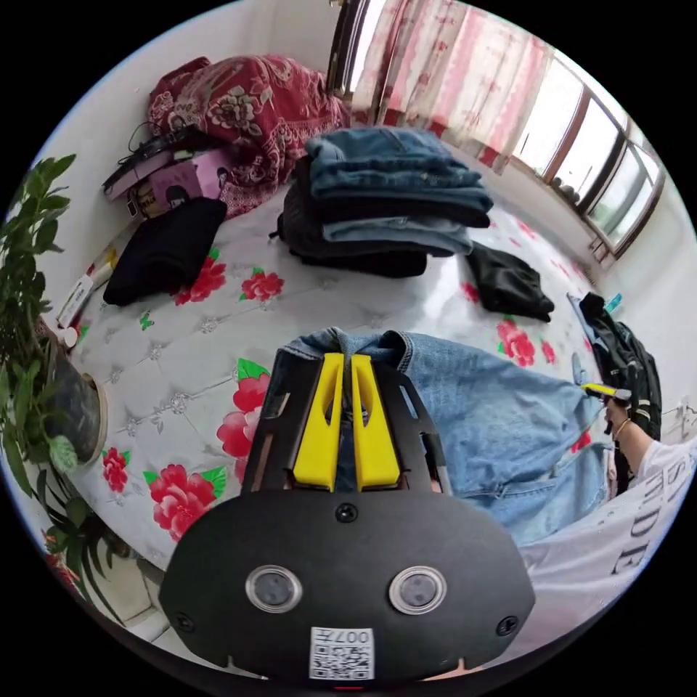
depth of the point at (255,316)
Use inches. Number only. 13.9
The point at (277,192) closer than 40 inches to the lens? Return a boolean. True
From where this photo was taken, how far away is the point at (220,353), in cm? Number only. 31.2
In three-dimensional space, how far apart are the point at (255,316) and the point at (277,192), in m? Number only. 0.566
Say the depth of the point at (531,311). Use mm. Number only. 435
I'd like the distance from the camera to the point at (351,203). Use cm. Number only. 25.2
